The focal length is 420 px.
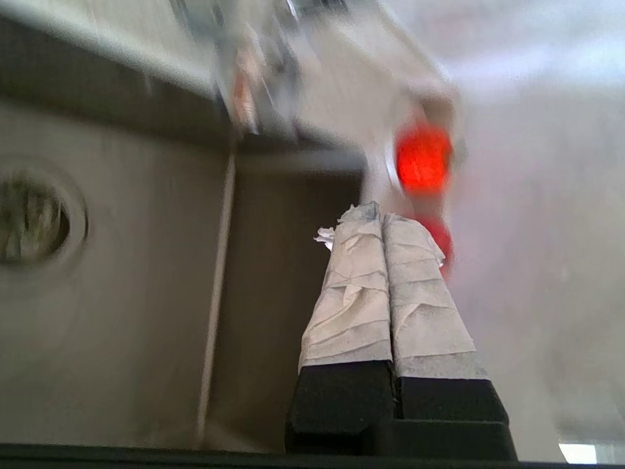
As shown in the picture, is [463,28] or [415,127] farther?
[415,127]

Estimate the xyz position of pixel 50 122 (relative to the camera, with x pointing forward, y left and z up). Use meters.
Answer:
(0.385, 0.227, 0.097)

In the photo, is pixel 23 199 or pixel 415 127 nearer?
pixel 23 199

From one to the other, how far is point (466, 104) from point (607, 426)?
40.6 cm

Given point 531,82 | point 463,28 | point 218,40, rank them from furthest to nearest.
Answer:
point 531,82, point 463,28, point 218,40

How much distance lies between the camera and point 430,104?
0.542m

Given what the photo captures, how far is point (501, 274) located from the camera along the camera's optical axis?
20.08 inches

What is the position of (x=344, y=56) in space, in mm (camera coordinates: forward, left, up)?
(413, -32, 171)

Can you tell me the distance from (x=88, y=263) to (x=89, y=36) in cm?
26.6

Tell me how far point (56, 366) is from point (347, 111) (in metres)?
0.374

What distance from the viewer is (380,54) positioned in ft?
1.408

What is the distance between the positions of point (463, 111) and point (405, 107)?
0.091m

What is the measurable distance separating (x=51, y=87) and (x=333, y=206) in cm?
29.2

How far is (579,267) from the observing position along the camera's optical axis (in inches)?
18.23

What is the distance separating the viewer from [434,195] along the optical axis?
0.541 m

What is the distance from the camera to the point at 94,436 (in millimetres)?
460

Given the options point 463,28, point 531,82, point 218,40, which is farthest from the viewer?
point 531,82

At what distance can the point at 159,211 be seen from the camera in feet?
1.615

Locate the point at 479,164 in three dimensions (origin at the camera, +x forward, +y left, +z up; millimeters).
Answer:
(536, -213, 89)

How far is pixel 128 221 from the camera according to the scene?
463 mm

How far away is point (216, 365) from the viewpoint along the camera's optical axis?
0.575 metres

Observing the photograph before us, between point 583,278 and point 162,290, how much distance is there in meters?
0.479

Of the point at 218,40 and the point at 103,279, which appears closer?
the point at 218,40
